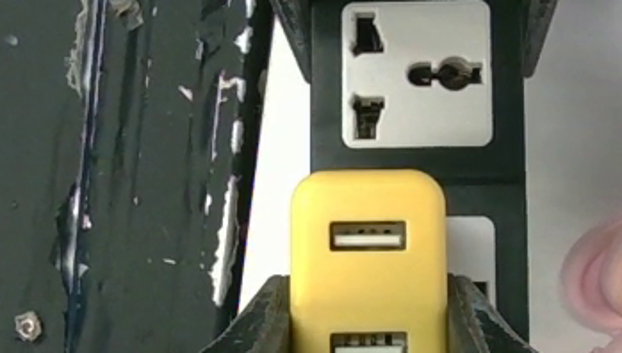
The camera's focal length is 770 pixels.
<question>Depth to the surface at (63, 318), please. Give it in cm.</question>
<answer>Roughly 30.1 cm from the viewpoint.</answer>
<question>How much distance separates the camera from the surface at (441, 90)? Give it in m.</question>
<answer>That's 0.172 m.</answer>
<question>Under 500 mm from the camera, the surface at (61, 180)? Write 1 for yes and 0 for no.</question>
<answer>1</answer>
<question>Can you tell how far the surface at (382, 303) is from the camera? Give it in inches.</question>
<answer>4.9 in from the camera.</answer>
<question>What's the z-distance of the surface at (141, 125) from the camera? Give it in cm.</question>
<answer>Roughly 29.0 cm from the viewpoint.</answer>
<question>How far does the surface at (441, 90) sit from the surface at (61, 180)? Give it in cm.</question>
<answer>Looks like 17.8 cm.</answer>
